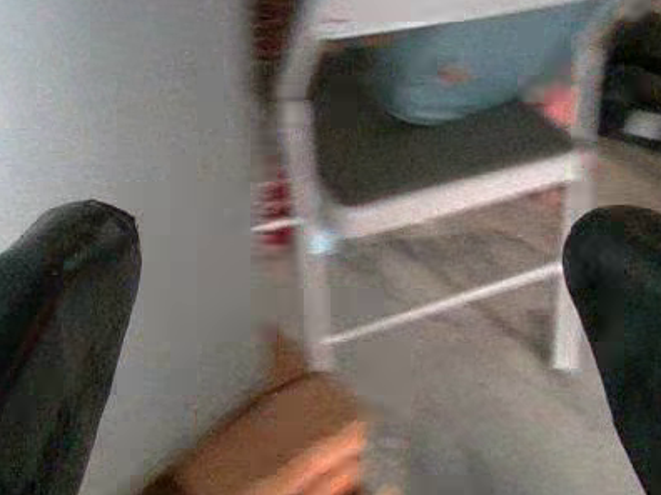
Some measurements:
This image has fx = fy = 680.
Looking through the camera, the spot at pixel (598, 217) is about 9.5 cm away.
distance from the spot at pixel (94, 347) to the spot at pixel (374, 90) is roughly 75.4 cm
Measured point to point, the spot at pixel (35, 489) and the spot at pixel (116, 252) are 3.2 cm apart.
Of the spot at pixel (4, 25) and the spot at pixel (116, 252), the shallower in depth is the spot at pixel (116, 252).
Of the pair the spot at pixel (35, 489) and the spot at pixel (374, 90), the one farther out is the spot at pixel (374, 90).
